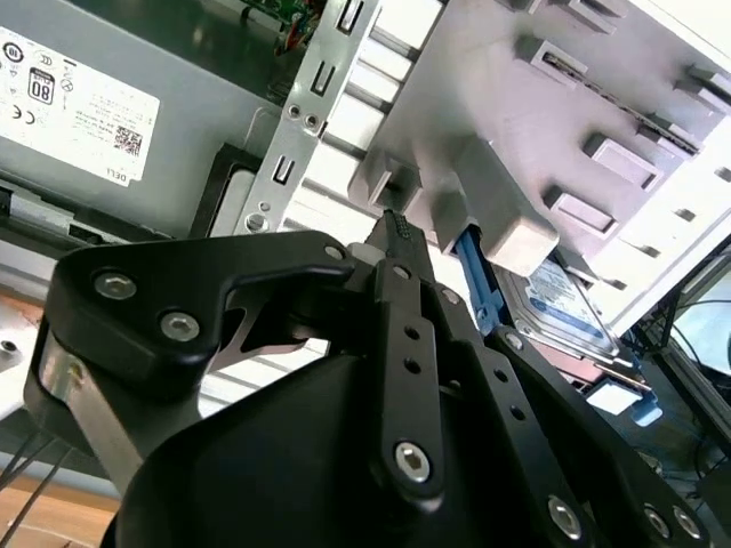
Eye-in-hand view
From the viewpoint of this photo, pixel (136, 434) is 6.7 centimeters away.
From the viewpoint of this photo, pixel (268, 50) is 23.6 centimeters away.
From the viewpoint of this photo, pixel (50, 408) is 8.3 centimeters away.
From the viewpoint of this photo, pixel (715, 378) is 145.0 centimeters away.
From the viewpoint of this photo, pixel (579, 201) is 34.9 centimeters away.
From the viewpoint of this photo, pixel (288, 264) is 10.2 centimeters away.
